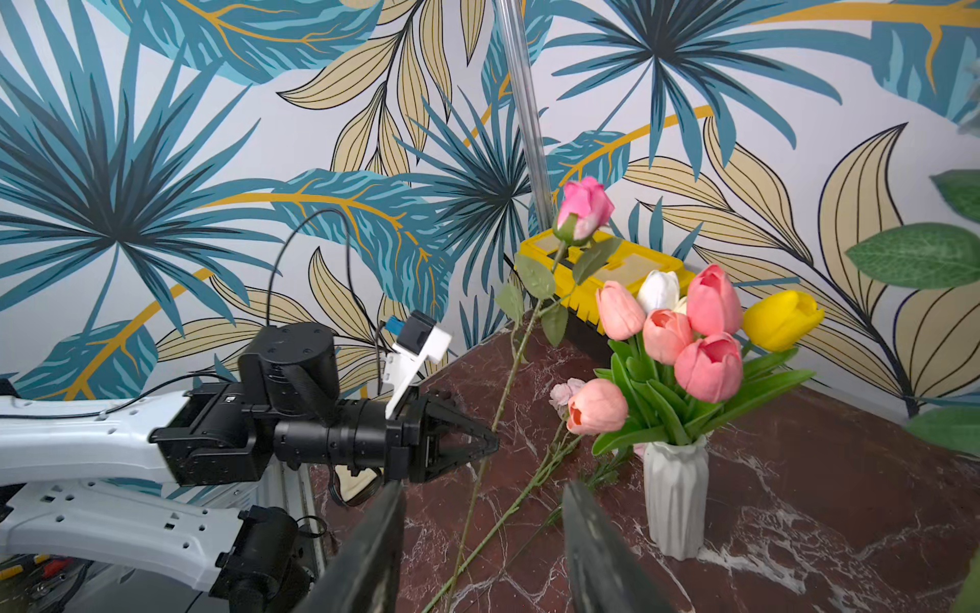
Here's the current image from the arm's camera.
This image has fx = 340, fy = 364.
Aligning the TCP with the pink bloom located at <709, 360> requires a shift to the right.
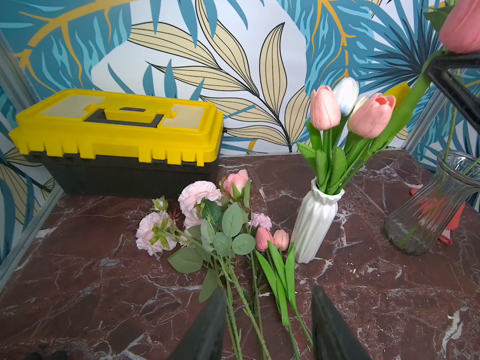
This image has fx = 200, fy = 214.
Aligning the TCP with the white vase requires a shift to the right.
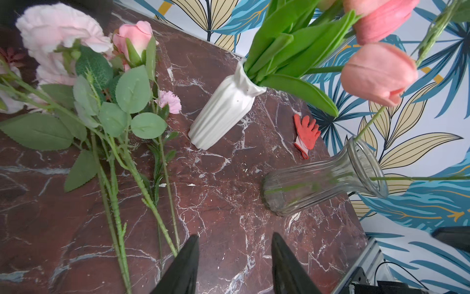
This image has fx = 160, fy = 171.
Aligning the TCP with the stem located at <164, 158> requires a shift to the left.
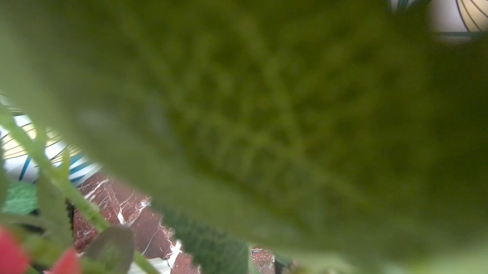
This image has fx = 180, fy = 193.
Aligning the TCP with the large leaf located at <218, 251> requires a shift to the left.
